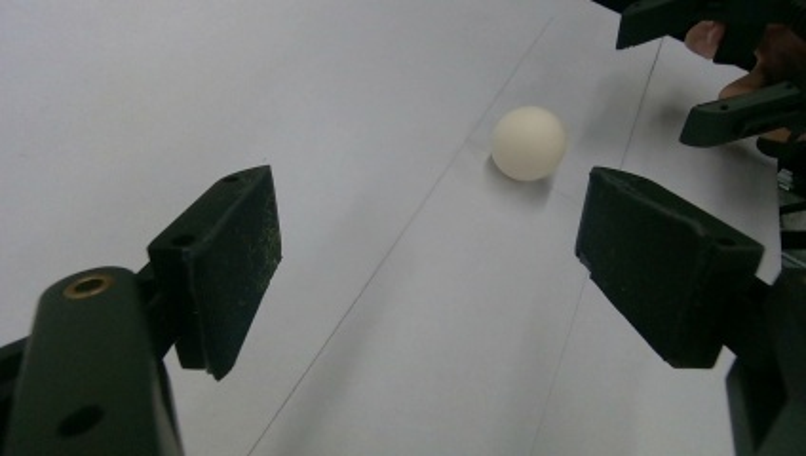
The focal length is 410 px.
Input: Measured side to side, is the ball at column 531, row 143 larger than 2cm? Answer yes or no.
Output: yes
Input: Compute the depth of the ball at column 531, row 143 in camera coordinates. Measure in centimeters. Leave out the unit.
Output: 21.1
